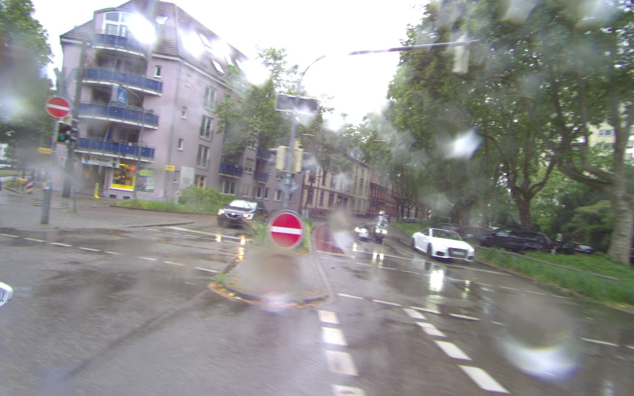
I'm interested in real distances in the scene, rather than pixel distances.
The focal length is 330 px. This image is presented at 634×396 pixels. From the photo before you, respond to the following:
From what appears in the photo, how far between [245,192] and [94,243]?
2994cm

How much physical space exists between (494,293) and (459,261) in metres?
5.37

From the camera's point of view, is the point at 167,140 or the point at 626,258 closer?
the point at 626,258

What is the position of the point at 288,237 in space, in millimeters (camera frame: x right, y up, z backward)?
(-517, -519, -5667)

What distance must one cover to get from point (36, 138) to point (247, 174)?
2795cm

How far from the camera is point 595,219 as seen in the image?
47.5 m

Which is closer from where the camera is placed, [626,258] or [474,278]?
[474,278]

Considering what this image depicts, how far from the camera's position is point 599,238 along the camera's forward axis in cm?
3186

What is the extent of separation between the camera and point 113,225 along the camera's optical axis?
11.1 metres

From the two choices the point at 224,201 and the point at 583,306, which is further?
the point at 224,201

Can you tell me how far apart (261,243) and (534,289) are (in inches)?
349

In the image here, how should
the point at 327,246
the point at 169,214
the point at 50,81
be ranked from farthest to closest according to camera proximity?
the point at 169,214 > the point at 50,81 > the point at 327,246

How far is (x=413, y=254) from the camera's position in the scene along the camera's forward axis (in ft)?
50.2

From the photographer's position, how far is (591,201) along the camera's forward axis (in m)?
46.5

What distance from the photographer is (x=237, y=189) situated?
1418 inches

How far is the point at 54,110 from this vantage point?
9597 millimetres

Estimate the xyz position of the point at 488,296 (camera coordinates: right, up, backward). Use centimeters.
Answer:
(416, -211, -796)

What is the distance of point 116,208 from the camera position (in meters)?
19.0

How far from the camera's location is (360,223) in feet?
18.3

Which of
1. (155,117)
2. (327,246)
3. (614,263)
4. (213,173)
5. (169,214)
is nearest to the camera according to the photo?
(327,246)

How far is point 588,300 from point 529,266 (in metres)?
2.89

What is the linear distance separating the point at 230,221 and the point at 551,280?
13009mm

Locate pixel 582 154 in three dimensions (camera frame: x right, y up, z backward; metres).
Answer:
(10.93, 2.08, -13.50)
